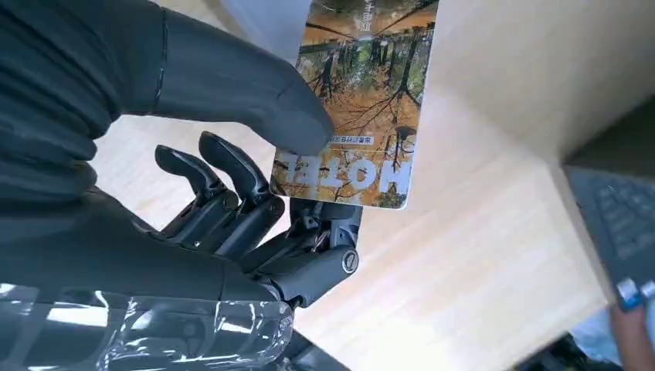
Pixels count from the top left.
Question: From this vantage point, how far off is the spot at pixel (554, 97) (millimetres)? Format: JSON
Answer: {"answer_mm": 251}

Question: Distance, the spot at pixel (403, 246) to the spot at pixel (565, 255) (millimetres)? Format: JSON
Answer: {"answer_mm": 181}

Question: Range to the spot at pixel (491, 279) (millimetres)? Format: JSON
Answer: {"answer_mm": 335}

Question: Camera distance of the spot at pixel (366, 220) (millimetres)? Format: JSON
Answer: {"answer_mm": 275}

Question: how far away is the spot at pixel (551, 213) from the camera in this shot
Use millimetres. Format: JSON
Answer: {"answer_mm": 307}

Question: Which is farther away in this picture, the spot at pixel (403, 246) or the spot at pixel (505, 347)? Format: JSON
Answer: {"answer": "spot at pixel (505, 347)"}

